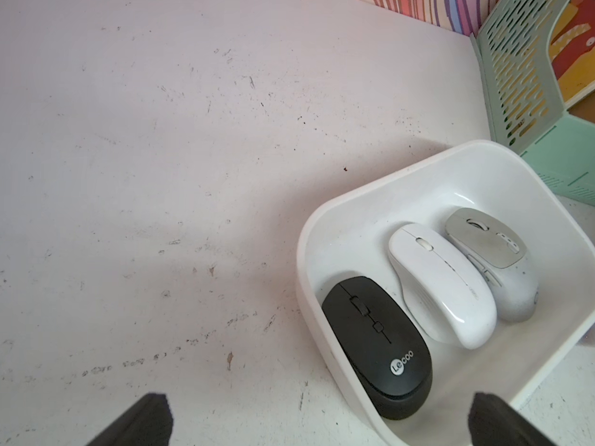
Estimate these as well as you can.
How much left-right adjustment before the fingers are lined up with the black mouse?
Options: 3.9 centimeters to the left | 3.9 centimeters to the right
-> 3.9 centimeters to the right
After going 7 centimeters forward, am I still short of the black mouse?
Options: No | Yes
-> Yes
